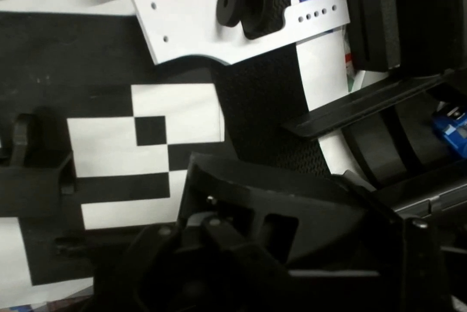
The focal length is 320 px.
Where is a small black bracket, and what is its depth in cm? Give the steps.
Location: (13, 182)
Endpoints: (14, 123), (14, 216)
Span in pixels = 216 - 123 = 93 px
Real span ~ 5.4 cm
Depth = focal length * real span / span in pixels = 320 * 5.4 / 93 = 18.6 cm
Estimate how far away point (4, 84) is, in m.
0.19
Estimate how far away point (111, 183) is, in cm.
22.8
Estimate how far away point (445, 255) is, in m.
0.11
